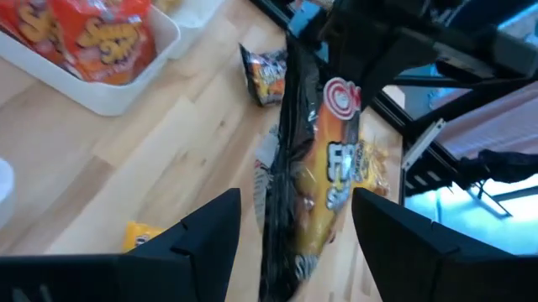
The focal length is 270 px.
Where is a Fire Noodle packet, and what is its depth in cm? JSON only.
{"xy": [105, 33], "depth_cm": 27.6}
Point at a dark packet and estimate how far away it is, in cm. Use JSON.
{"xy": [264, 65], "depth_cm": 49.2}
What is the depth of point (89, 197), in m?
0.303
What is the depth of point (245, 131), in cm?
46.3
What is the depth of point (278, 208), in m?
0.128
